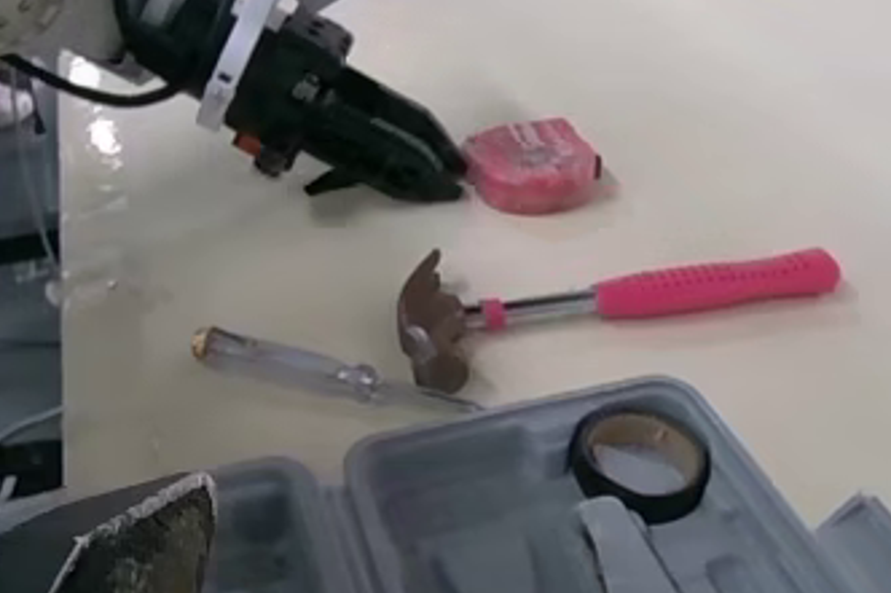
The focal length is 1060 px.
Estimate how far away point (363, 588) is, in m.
0.283
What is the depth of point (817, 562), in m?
0.299
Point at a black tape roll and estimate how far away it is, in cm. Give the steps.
Location: (621, 427)
Edge pixels: (575, 431), (704, 490)
Apparent span = sqrt((704 - 575)**2 + (490 - 431)**2) = 142 px
Physical span ~ 4.4 cm
Depth = focal length * physical span / apparent span = 1060 * 4.4 / 142 = 32.8 cm
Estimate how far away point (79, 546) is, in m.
0.071
